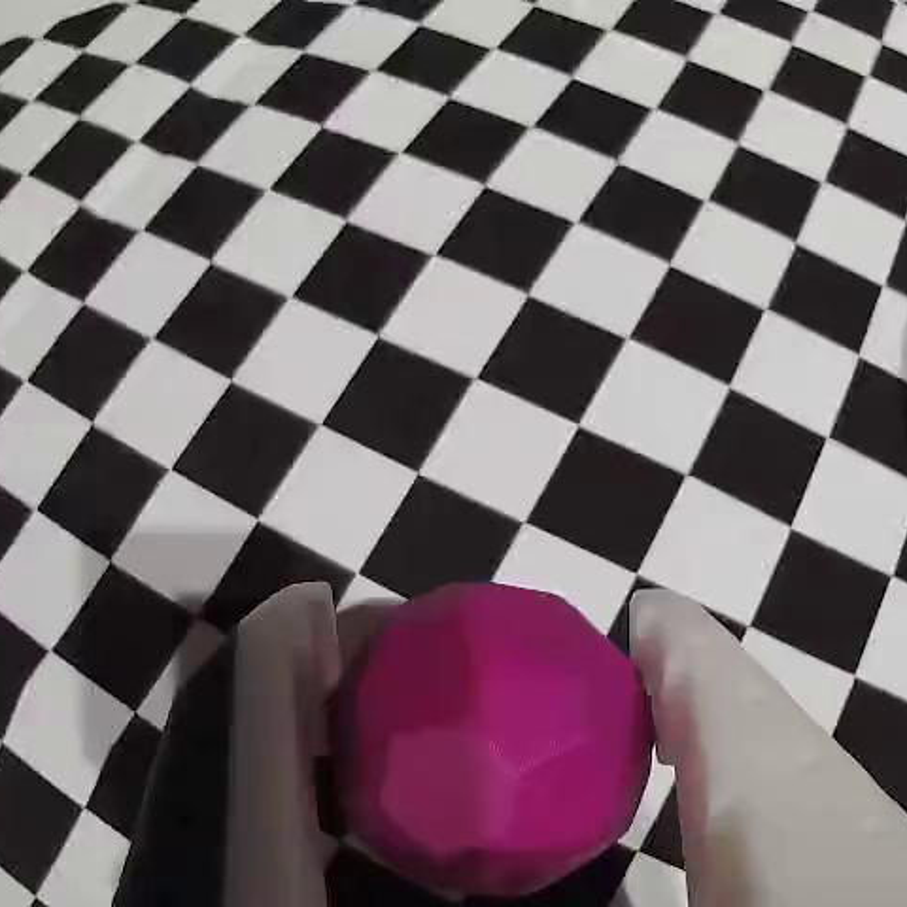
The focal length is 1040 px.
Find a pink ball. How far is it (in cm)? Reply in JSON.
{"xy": [494, 726], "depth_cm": 9.8}
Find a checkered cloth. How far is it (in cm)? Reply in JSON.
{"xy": [592, 301], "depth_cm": 19.2}
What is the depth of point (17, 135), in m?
0.215
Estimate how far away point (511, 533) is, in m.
0.171
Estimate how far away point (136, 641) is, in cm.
16.1
